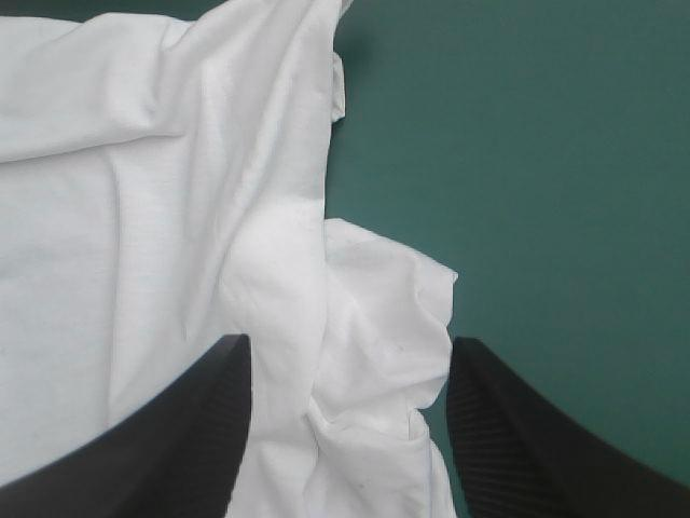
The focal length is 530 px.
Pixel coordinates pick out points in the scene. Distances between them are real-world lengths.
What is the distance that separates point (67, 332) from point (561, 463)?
316 mm

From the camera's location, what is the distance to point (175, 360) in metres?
0.319

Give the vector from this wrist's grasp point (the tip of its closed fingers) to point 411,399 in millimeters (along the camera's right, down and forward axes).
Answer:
(35, 57, 166)

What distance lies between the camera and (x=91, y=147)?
0.333 meters

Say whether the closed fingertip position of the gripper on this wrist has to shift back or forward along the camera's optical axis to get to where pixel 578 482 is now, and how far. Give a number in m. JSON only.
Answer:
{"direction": "back", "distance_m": 0.055}

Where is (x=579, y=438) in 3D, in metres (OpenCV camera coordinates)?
(0.035, 0.030, 0.080)

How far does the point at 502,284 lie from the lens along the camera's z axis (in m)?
0.332

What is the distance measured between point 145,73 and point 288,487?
0.261m

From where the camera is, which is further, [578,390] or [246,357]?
[578,390]

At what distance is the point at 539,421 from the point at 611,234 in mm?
287

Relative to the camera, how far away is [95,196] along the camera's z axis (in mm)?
330

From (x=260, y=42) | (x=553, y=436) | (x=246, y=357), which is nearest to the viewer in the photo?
(x=553, y=436)

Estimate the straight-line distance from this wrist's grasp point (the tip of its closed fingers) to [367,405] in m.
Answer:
0.170

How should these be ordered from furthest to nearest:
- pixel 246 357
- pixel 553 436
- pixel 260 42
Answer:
pixel 260 42 > pixel 246 357 > pixel 553 436

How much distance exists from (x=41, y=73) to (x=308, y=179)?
174 millimetres

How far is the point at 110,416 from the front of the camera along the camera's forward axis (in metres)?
0.315

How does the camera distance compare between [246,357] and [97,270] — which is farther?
[97,270]

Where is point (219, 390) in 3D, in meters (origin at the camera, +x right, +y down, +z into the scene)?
(-0.022, 0.028, 0.095)

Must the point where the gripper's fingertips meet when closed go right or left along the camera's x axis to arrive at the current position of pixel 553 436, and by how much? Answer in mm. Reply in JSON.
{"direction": "right", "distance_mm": 30}

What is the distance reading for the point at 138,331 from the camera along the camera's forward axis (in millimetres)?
322

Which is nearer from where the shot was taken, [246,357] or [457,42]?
[246,357]

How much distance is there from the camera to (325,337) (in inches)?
12.74

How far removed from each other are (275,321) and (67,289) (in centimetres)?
12.6

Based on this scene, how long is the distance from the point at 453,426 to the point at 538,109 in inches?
10.88

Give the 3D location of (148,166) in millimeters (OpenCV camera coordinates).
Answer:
(-121, -42, 333)

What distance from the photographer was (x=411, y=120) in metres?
0.341

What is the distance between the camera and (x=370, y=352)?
302mm
